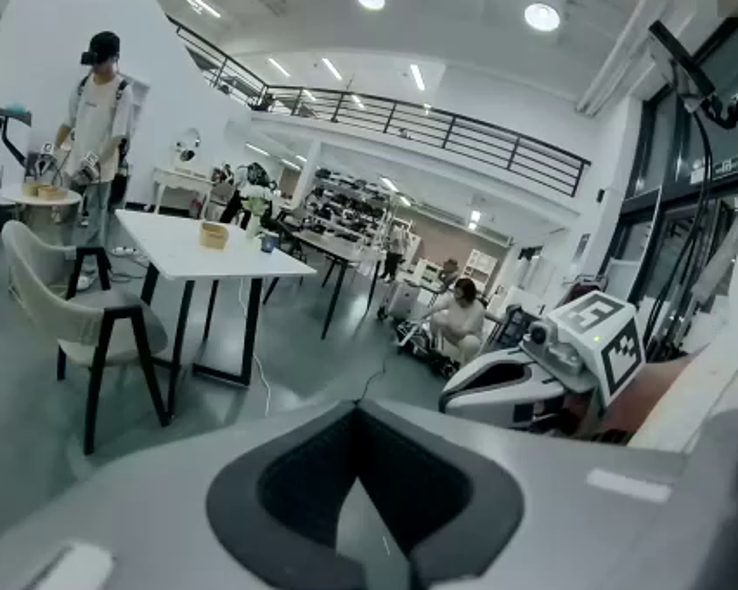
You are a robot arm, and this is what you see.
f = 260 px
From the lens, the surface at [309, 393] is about 1.50 m away.
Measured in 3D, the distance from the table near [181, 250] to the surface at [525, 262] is 5.30 m.
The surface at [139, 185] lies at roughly 2.94 m from the camera.
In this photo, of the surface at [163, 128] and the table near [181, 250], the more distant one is the surface at [163, 128].
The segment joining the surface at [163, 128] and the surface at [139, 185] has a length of 0.97 m.
